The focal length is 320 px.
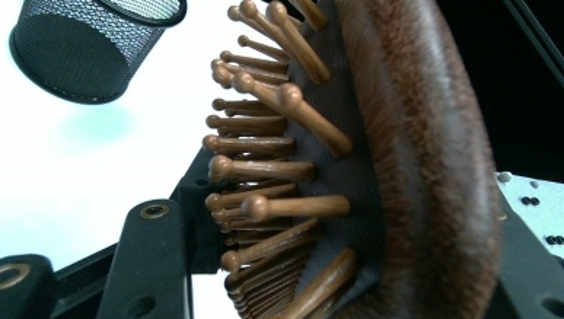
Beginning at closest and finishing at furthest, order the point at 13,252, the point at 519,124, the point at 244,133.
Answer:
the point at 244,133, the point at 13,252, the point at 519,124

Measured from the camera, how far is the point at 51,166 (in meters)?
0.209

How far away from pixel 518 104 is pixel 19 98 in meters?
1.063

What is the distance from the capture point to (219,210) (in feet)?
0.271

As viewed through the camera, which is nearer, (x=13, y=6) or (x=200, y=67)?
(x=13, y=6)

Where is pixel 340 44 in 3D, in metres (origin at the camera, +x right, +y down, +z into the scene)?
(0.014, -0.027, 0.075)

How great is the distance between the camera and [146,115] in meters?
0.282

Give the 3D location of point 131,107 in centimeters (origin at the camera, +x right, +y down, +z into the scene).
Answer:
(-13.1, -4.6, 27.6)

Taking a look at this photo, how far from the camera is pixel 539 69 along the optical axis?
813 millimetres

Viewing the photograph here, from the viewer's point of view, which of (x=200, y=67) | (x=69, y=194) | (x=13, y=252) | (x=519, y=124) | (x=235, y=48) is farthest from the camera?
(x=519, y=124)

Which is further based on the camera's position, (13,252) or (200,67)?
(200,67)

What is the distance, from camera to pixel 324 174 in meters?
0.077

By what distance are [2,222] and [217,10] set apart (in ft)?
1.229

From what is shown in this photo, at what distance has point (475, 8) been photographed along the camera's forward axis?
925 millimetres

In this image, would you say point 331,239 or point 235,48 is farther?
point 235,48

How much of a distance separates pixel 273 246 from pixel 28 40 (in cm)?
24.0

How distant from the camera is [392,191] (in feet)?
0.174

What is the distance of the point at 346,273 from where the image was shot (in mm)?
64

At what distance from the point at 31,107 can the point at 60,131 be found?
0.078 ft

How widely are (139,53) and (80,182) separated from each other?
0.325 feet

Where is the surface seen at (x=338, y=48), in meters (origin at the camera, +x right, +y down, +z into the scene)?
(0.014, -0.026, 0.075)

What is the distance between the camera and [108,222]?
21.9cm

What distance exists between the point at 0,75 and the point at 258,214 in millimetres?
245
